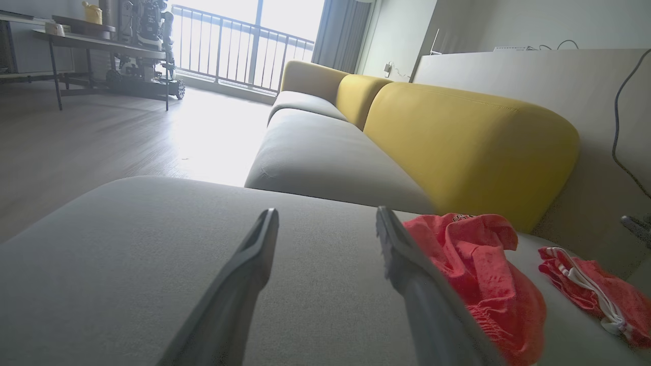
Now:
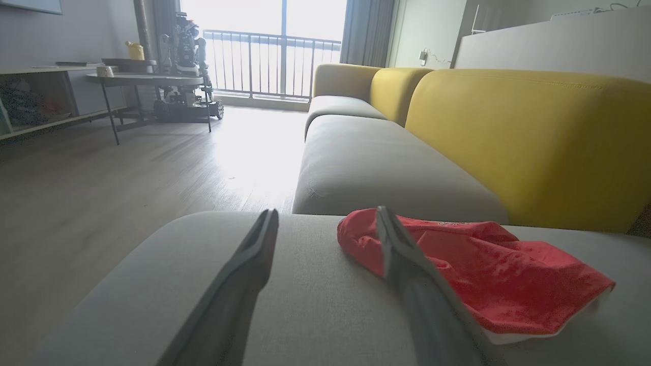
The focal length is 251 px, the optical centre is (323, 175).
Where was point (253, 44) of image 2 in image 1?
[224, 29]
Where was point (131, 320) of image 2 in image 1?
[67, 251]
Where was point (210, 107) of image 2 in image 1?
[170, 85]
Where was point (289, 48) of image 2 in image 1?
[261, 39]
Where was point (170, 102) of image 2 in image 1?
[126, 74]
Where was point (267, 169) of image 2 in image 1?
[224, 154]
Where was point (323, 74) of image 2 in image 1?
[292, 71]
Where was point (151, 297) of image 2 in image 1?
[89, 235]
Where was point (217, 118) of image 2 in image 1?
[177, 97]
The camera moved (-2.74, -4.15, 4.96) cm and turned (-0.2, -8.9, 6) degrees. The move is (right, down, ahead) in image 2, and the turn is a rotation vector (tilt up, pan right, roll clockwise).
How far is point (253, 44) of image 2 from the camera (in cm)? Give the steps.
Match in image 1: (224, 29)
Lens distortion: small
Without the rotation = (224, 29) rotated by (0.2, 8.9, -6) degrees = (253, 44)
Parallax in x = 253 - 253 = 0 px, too small to triangulate
Depth by eye: about 324.3 cm
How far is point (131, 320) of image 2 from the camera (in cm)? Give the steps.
Match in image 1: (67, 251)
Lens distortion: too large to triangulate
Depth by eye: about 24.9 cm
